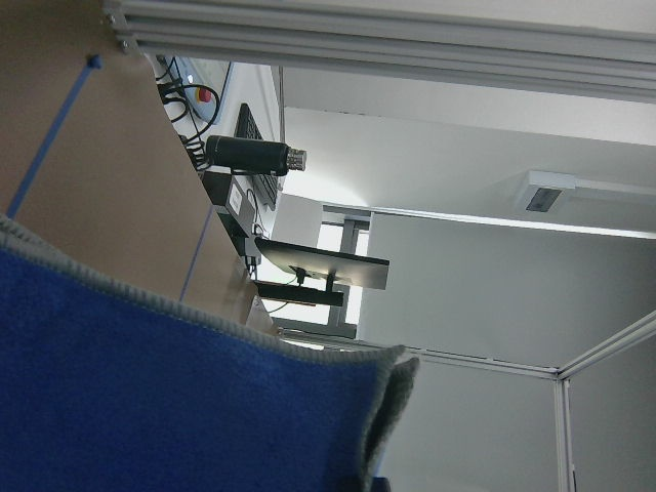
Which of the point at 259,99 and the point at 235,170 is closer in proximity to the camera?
the point at 235,170

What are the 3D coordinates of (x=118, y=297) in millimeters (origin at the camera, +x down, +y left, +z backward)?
(14, 62, -141)

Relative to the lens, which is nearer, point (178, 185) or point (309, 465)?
point (309, 465)

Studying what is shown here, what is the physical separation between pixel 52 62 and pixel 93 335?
0.425m

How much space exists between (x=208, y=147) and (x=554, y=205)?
233.3cm

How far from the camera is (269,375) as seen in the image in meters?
0.124

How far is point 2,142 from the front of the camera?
407mm

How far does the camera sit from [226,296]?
1.046 metres

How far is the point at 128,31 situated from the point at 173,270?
1.222 ft

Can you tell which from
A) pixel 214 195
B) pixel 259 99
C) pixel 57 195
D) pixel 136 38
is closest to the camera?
pixel 57 195

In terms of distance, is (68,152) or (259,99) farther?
(259,99)

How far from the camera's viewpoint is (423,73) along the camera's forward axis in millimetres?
503

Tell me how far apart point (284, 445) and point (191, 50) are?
51.1 centimetres

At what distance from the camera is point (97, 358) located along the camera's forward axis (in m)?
0.131

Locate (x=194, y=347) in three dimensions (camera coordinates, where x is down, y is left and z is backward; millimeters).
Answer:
(26, 36, -127)

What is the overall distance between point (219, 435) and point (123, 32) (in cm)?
53.4

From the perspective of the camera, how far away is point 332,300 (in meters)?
1.341

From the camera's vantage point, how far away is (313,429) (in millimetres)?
126

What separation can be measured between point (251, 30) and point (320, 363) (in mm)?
452

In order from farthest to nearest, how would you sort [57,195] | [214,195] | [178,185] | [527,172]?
[527,172], [214,195], [178,185], [57,195]

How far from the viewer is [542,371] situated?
149.8 centimetres

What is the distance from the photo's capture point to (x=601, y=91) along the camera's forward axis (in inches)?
20.07

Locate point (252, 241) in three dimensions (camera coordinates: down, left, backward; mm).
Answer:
(-21, 215, -1351)
